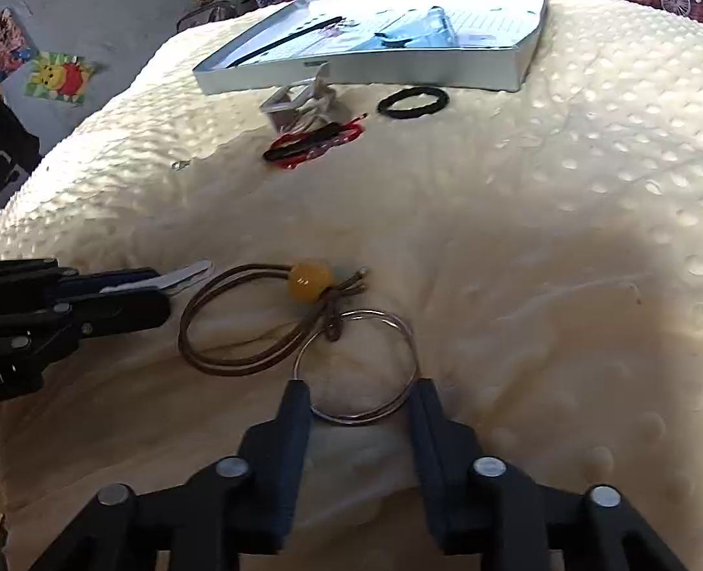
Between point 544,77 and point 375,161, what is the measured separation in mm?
162

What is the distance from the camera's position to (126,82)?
185.2 centimetres

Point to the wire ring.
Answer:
(358, 367)

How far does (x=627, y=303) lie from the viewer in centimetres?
11.5

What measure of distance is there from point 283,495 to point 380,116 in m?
0.25

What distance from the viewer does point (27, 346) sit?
0.342 feet

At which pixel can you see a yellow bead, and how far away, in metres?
[310,280], 0.149 metres

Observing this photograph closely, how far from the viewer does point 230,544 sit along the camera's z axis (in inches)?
2.34

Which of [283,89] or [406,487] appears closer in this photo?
[406,487]

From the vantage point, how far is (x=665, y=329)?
103 mm

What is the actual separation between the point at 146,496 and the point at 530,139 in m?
0.23

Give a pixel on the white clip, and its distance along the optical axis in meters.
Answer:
(187, 274), 0.170 meters

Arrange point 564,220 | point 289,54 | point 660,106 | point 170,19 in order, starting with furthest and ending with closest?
point 170,19, point 289,54, point 660,106, point 564,220

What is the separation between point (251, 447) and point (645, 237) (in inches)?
6.38

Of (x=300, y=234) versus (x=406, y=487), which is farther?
(x=300, y=234)

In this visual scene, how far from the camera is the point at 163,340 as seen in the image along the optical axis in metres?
0.15

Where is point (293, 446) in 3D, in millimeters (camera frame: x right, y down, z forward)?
(-14, 38, 89)

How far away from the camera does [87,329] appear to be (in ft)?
0.44

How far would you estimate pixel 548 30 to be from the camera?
0.28 m

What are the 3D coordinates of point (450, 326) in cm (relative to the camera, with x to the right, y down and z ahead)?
(3.3, 1.4, 13.1)
